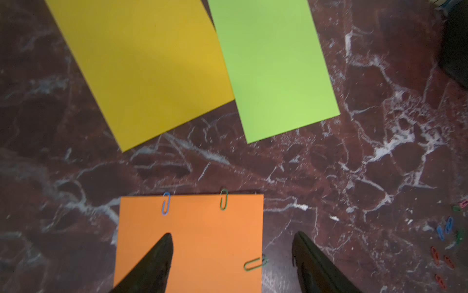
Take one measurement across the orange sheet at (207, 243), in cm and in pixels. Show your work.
Real span ≈ 14.9 cm
Opposite edges: (117, 243), (261, 243)
Span in pixels = 261 − 117 = 144 px
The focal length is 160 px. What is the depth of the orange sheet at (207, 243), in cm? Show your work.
Distance = focal length × real span ÷ span in pixels = 160 × 14.9 ÷ 144 = 16.6 cm
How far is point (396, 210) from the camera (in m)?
0.25
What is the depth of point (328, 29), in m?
0.25
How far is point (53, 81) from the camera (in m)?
0.16
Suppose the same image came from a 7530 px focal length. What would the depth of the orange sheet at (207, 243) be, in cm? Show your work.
Distance = focal length × real span ÷ span in pixels = 7530 × 14.9 ÷ 144 = 779.1 cm
